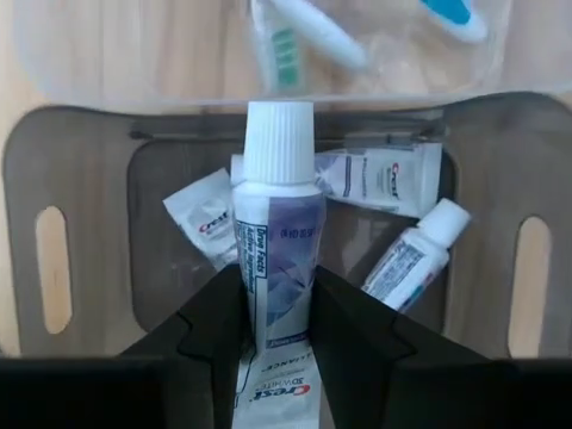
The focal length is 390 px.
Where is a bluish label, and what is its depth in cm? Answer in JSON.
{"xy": [274, 221], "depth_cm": 8.4}
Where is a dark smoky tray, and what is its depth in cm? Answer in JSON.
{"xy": [35, 155], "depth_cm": 22.8}
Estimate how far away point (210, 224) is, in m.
0.18
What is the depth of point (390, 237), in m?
0.20
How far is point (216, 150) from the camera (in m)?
0.21
